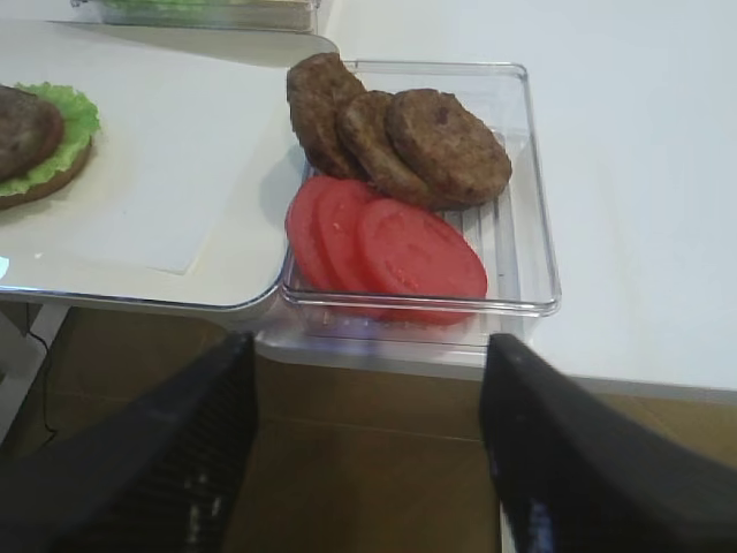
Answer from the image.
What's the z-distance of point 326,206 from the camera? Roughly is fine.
About 29 cm

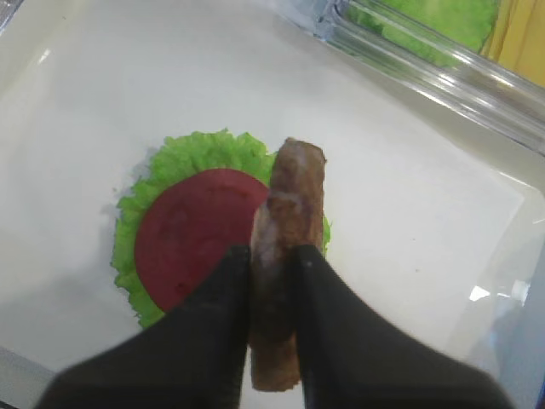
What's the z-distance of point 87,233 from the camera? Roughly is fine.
About 23 cm

